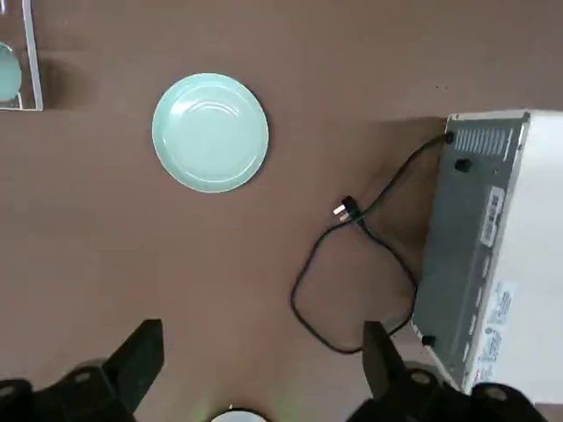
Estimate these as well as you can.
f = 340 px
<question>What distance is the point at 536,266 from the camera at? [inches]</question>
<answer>Around 15.3in</answer>
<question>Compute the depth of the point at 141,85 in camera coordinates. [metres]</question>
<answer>Around 0.539m</answer>
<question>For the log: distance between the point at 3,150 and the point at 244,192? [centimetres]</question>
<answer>Around 41.1cm</answer>
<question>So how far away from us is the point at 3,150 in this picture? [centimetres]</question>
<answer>Around 56.9cm</answer>
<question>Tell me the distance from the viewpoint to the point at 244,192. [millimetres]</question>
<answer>Around 581mm</answer>
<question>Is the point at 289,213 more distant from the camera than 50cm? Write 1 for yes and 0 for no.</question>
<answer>1</answer>
